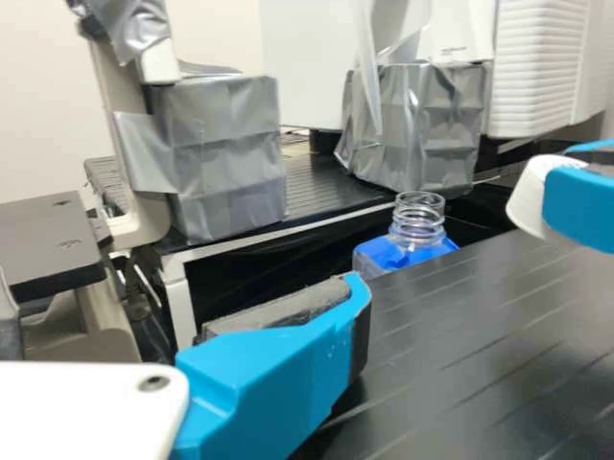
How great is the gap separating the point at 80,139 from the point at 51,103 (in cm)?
8.8

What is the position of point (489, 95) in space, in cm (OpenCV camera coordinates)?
(17.6, -13.1, 40.7)

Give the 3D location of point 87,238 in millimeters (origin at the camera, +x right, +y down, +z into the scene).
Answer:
(-136, 5, 262)

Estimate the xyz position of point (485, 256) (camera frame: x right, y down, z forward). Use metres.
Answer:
(0.111, 0.016, 0.262)

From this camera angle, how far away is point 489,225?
0.727m

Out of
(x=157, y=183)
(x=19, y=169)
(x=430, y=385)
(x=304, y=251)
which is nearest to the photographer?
(x=430, y=385)

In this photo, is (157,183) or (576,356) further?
(157,183)

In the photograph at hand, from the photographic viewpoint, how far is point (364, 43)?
1.035 ft

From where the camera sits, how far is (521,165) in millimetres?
505

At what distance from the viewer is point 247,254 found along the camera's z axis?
1.896ft

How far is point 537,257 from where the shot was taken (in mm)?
258

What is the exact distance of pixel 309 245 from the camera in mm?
623

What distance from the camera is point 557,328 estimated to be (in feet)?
0.624

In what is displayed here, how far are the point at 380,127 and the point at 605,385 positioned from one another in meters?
0.225

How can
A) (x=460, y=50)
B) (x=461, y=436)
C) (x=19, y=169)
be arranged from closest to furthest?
1. (x=461, y=436)
2. (x=460, y=50)
3. (x=19, y=169)

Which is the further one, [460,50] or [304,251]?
[304,251]

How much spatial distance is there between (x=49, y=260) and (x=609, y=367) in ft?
0.896

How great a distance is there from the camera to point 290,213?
36.0 centimetres

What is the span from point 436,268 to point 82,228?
0.748 feet

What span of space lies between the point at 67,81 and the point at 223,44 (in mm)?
380

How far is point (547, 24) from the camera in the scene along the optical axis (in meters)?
0.393

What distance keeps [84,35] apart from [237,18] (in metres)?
0.929
